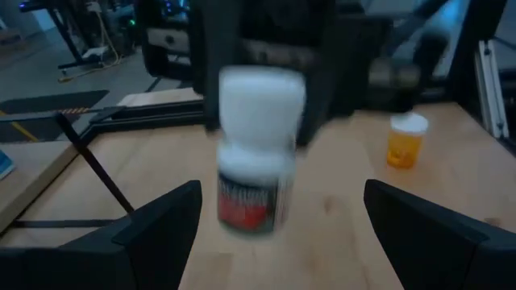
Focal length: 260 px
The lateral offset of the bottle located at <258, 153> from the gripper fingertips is 0.4 in to the left.
